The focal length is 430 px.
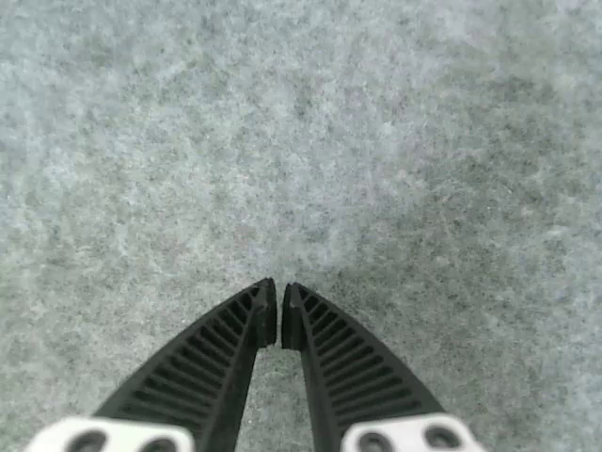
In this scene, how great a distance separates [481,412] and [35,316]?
0.140 metres

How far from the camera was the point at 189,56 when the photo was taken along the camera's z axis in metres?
0.138

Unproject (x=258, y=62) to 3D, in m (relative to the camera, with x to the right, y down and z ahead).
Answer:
(-0.013, -0.052, 0.139)

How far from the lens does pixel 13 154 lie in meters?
0.135

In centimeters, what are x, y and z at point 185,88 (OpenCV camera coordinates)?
(-3.6, -4.3, 13.7)

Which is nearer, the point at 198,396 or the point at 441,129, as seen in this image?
the point at 198,396

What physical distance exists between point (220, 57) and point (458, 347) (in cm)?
11.9

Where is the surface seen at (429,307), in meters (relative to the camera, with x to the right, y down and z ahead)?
(0.041, 0.027, 0.134)

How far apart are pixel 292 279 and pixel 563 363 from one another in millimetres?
89

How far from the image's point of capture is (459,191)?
0.450 ft

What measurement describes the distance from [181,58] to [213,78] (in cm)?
1.2

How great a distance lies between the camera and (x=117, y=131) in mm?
136

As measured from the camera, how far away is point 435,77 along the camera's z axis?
0.140m

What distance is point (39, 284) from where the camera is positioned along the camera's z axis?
13.2 centimetres

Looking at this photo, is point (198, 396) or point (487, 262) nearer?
point (198, 396)

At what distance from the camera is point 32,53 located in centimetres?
13.7

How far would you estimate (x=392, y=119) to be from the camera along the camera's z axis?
139mm

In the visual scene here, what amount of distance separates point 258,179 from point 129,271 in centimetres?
4.9

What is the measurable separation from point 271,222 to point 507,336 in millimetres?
82

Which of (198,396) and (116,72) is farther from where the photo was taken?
(116,72)

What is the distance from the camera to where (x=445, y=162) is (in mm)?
138
